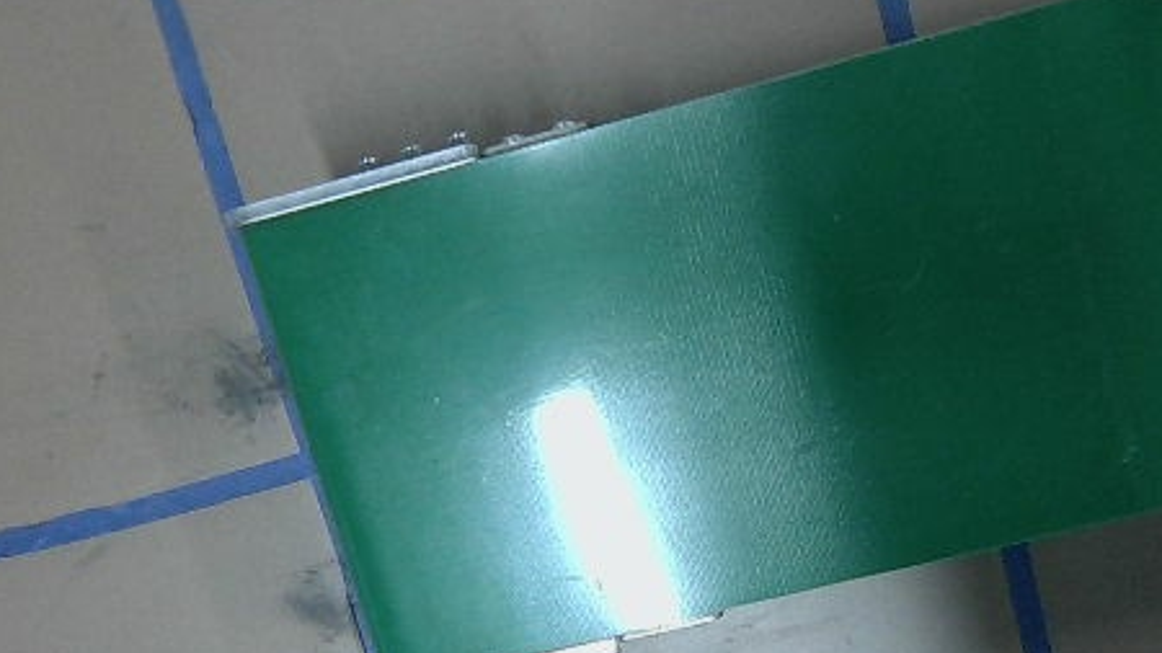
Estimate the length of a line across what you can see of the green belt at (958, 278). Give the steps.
Physical size ~ 14.9 cm
Edge pixels: (898, 48), (1027, 537)
Size in pixels = sqrt((1027 - 898)**2 + (537 - 48)**2) = 506 px
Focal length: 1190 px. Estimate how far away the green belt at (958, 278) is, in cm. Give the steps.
Distance from the camera = focal length * physical size / size in pixels = 1190 * 14.9 / 506 = 35.0 cm
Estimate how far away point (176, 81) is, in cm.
42.1
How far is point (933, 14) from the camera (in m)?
0.40
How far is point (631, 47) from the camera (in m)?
0.41
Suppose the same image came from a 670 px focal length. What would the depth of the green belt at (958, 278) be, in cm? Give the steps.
Distance from the camera = focal length * physical size / size in pixels = 670 * 14.9 / 506 = 19.7 cm
